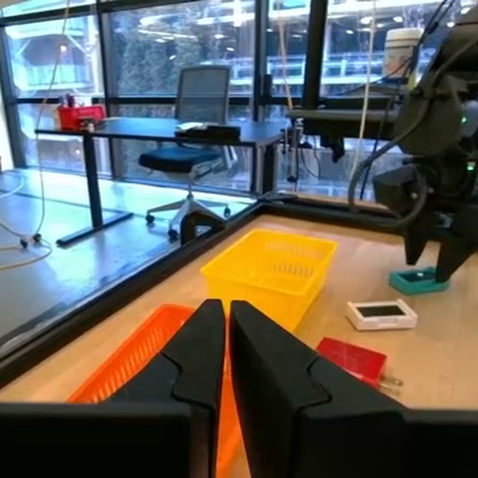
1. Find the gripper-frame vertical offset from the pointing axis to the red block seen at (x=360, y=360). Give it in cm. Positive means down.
16.0
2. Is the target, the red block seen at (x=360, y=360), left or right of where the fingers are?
right
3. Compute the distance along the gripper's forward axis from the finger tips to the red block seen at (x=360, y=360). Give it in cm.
20.9
